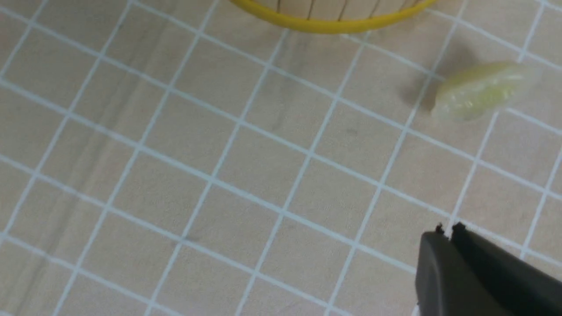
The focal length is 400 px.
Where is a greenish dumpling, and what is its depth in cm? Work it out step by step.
Pixel: (478, 92)
Edge pixels: (475, 66), (493, 110)
Apparent span = sqrt((493 - 475)**2 + (110 - 66)**2) = 48 px
True span ~ 3.1 cm
Distance from the camera = focal length * true span / apparent span = 400 * 3.1 / 48 = 25.8 cm
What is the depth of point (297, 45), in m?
0.263
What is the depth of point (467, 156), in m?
0.256
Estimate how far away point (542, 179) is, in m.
0.256
